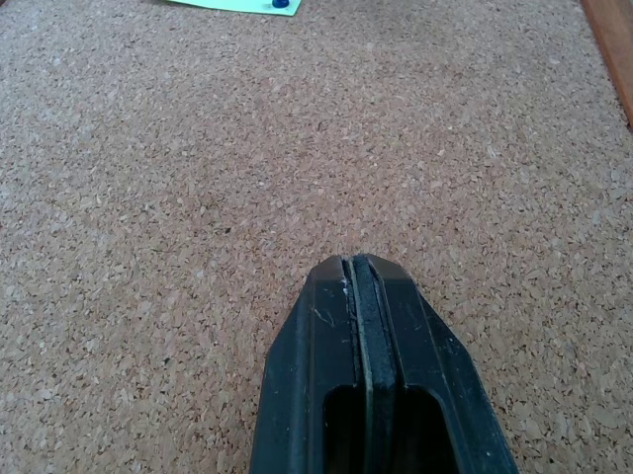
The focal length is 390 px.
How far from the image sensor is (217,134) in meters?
0.136

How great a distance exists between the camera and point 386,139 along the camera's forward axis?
0.435 ft

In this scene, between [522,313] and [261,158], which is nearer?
[522,313]

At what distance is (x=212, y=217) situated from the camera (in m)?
0.119

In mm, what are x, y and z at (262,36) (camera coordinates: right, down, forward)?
(-23, -86, 163)

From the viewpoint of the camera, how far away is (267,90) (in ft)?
0.480

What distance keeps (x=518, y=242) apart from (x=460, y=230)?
17 millimetres

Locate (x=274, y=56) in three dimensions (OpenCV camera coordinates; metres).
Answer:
(-0.017, -0.073, 0.156)

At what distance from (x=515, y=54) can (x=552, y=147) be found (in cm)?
4.9

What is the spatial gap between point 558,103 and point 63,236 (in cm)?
17.1

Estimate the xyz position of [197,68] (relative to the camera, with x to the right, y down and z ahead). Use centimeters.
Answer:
(-4.7, -6.8, 15.4)

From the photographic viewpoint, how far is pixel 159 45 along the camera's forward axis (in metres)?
0.162

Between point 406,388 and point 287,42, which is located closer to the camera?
point 406,388

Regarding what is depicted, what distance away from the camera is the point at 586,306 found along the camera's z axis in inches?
3.99

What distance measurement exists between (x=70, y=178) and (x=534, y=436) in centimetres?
15.1

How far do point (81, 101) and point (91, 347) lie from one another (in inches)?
3.86

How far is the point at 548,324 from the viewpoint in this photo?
0.099 m

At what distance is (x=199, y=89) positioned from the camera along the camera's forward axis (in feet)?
0.484

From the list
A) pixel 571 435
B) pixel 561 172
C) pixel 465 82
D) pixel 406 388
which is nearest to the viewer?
pixel 406 388

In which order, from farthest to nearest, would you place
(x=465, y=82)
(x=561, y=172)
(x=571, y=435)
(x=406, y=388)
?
(x=465, y=82) → (x=561, y=172) → (x=571, y=435) → (x=406, y=388)

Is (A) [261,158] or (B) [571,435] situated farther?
(A) [261,158]

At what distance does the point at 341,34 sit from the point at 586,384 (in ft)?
0.491

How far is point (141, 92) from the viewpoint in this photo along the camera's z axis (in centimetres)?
14.8
